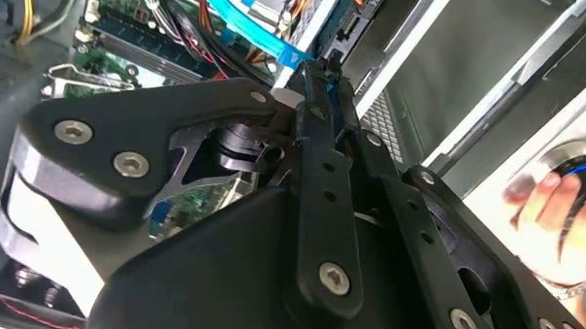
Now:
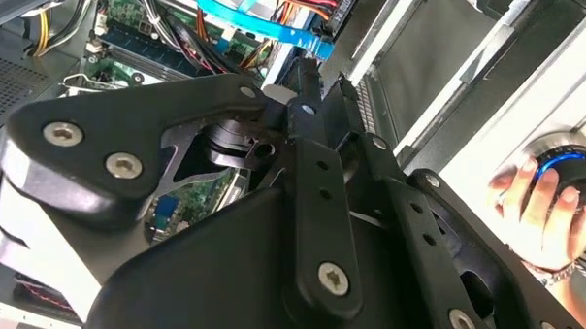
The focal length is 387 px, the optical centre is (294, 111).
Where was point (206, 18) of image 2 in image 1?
[209, 8]
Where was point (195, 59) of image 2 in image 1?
[197, 51]
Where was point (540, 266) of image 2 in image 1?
[555, 281]
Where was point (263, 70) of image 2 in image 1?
[271, 65]
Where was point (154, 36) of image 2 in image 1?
[151, 25]
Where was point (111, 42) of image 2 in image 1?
[103, 30]
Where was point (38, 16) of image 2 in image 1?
out of view
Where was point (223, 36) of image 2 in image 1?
[229, 26]
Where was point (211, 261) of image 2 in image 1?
on the gripper
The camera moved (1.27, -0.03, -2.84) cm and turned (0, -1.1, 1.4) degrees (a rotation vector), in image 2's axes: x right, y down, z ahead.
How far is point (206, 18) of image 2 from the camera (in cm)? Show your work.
Match in image 1: (209, 8)
Lens distortion: small
With the camera's turn undone = (209, 8) rotated by (0, 1.1, -1.4) degrees = (214, 10)
Shift in x = 214 − 206 = 8 px, too small to triangulate
Estimated depth ≈ 29.0 cm
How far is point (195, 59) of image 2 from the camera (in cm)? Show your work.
Match in image 1: (197, 51)
Lens distortion: small
With the camera's turn undone = (197, 51) rotated by (0, 1.1, -1.4) degrees = (203, 54)
Shift in x = 203 − 195 = 8 px, too small to triangulate
Estimated depth ≈ 29.7 cm
